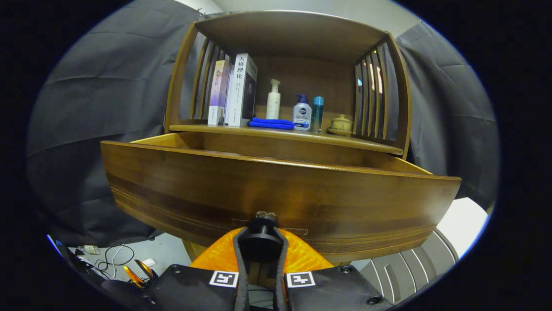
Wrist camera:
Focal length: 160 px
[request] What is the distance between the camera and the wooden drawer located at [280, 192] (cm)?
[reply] 14
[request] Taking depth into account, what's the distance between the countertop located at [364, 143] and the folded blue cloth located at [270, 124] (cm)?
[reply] 28
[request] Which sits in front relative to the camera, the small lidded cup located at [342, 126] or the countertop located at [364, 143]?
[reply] countertop
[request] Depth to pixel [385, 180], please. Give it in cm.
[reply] 13
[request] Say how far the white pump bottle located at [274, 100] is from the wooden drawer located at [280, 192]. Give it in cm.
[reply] 45
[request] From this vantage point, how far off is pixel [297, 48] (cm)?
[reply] 49
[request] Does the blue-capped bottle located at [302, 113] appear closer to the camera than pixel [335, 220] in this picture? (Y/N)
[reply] N
